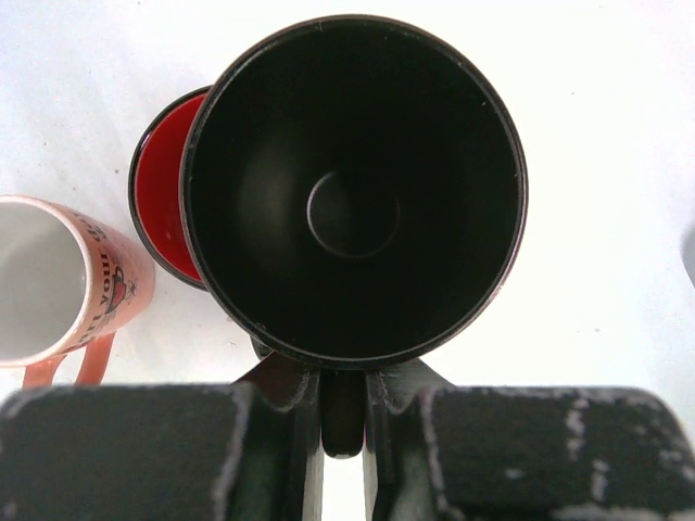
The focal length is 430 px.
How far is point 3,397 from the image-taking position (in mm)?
249

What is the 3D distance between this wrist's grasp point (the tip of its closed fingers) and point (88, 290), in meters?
0.106

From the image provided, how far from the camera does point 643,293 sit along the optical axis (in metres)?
0.261

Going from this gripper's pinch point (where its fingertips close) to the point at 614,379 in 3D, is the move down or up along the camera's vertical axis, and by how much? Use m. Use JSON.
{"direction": "down", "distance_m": 0.053}

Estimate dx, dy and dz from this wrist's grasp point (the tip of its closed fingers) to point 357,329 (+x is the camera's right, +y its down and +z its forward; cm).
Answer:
(0.3, -0.2, -4.7)

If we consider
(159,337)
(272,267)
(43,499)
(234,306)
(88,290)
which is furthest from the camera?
(159,337)

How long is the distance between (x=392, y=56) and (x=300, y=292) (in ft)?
0.206

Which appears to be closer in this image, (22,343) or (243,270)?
(243,270)

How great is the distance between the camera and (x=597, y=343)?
25.9cm

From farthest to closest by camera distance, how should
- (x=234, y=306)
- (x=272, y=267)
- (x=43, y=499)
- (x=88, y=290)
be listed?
(x=88, y=290) → (x=272, y=267) → (x=234, y=306) → (x=43, y=499)

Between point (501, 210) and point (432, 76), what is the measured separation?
1.32 inches

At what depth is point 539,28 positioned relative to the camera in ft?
0.876

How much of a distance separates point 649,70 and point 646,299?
0.478 feet

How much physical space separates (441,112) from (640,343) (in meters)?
0.239

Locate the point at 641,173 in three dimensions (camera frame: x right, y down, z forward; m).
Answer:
(0.183, -0.057, 0.265)

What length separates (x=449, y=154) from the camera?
110mm

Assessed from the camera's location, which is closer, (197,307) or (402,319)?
(402,319)

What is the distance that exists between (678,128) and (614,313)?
0.125 meters

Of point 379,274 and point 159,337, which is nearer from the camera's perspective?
point 379,274

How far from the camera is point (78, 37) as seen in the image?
26.0 cm

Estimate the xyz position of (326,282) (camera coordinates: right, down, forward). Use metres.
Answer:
(-0.008, 0.006, 0.130)

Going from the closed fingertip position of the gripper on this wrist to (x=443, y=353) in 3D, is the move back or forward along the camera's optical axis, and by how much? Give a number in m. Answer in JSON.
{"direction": "forward", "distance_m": 0.108}

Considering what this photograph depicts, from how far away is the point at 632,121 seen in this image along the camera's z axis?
0.266m

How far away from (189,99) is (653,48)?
284 millimetres

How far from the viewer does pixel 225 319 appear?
254mm

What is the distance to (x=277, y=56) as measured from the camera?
0.091 m

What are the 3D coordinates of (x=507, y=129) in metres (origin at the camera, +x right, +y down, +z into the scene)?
(0.032, -0.027, 0.085)
